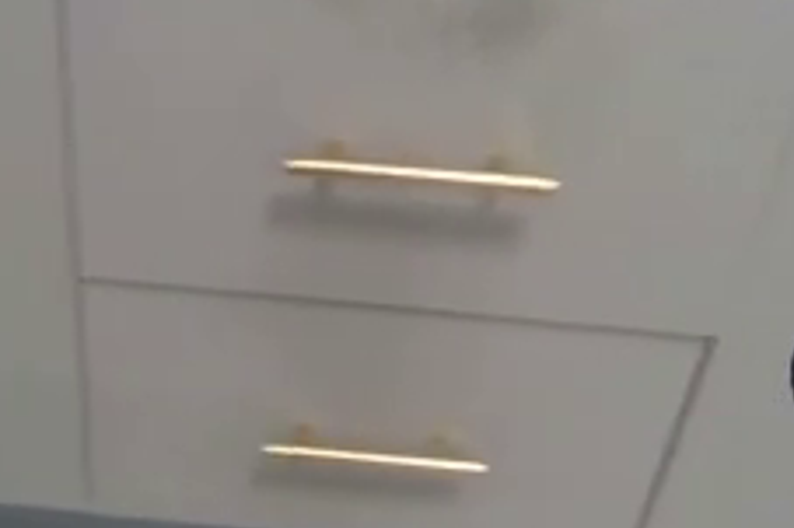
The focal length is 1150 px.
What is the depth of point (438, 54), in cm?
63.8
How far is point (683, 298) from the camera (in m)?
0.74
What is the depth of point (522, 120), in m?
0.66
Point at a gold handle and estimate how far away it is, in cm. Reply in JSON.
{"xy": [299, 449], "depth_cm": 83.9}
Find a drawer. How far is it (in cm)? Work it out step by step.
Position in the image: (547, 403)
Edge pixels: (93, 397), (664, 451)
Apparent span = sqrt((664 - 93)^2 + (451 - 397)^2) = 574 px
Actual span: about 41.5 cm
Depth = focal length * actual span / apparent span = 1150 * 41.5 / 574 = 83.1 cm
